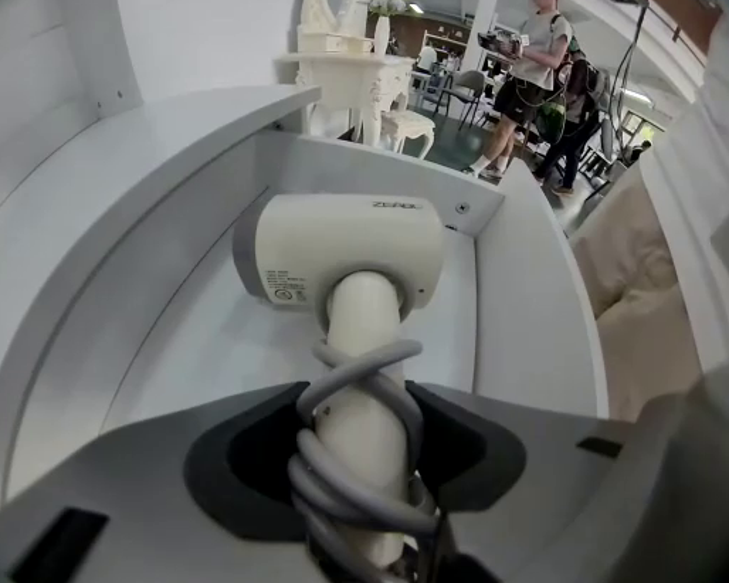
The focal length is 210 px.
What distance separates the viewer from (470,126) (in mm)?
2729

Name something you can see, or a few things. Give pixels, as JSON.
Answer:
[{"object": "hair dryer", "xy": [345, 253]}, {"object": "grey cord", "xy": [351, 480]}]

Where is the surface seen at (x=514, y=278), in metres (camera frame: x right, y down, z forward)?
(0.114, -0.009, 0.146)

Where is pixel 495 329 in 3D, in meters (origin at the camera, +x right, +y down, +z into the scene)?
(0.102, 0.030, 0.153)

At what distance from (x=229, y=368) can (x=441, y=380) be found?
16.2cm

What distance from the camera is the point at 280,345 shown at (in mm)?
158

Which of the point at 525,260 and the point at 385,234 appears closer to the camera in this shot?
the point at 385,234

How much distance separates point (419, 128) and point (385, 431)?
4.927 feet

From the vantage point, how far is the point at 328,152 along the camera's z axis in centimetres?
19.9

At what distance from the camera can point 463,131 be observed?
2529 millimetres

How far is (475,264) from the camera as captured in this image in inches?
8.62

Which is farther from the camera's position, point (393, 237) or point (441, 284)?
point (441, 284)

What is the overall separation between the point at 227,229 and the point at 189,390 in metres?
0.172

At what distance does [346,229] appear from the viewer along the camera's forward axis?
10.0cm

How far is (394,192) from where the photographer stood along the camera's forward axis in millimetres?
215

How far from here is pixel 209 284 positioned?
0.571 ft

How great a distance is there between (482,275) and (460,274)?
22 millimetres

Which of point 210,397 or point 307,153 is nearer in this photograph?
point 210,397
